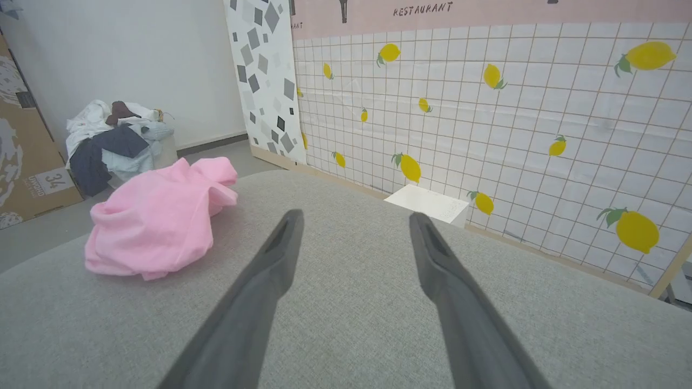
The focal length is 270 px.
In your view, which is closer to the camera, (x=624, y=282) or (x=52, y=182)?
(x=624, y=282)

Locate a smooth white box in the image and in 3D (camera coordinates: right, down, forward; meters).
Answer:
(426, 203), at (0.256, 0.033, 0.840)

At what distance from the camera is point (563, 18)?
540 millimetres

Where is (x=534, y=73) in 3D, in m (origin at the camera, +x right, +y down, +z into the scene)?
(0.440, -0.277, 0.607)

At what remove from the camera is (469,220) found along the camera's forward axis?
0.85 metres

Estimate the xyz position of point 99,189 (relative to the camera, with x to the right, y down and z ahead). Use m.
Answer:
(-1.144, -0.014, 1.205)

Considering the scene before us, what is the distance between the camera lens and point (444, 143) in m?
0.82

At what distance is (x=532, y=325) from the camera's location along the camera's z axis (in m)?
0.21

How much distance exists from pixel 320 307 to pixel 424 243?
0.17m

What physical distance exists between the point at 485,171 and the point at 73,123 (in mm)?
1758

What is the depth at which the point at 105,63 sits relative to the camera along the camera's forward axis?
1.36 metres

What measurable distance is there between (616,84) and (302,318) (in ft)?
2.41

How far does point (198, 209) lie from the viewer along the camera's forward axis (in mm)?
264

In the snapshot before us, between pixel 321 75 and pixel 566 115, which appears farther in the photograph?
pixel 321 75

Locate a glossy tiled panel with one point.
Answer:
(513, 108)

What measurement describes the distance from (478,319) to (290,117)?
4.361 ft

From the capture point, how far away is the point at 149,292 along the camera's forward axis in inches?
10.35

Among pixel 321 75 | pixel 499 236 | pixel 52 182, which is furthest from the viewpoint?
pixel 52 182

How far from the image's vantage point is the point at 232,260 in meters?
0.30
